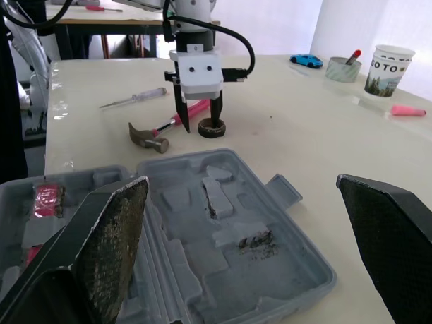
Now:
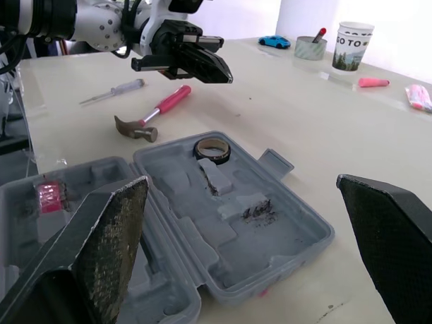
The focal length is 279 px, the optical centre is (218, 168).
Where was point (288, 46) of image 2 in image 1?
[320, 66]
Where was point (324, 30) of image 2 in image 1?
[358, 52]
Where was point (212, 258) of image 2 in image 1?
[194, 290]
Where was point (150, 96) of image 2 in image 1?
[169, 106]
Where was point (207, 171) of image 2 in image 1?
[209, 191]
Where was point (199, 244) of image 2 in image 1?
[184, 272]
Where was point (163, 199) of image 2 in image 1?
[157, 216]
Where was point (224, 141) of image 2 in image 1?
[233, 160]
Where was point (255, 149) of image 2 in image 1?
[264, 172]
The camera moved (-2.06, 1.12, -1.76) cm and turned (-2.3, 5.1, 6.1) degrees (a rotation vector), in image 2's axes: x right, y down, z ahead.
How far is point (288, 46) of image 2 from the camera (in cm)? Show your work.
Same point in image 1: (320, 66)
Lens distortion: small
Corrected for the turn = (320, 66) rotated by (2.3, -5.1, -6.1) degrees = (282, 47)
Disparity in x = 282 - 288 = -6 px, too small to triangulate
Depth ≈ 78.8 cm
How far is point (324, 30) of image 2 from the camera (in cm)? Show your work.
Same point in image 1: (358, 52)
Lens distortion: small
Corrected for the turn = (358, 52) rotated by (2.3, -5.1, -6.1) degrees = (317, 31)
Disparity in x = 317 - 324 = -7 px, too small to triangulate
Depth ≈ 68.6 cm
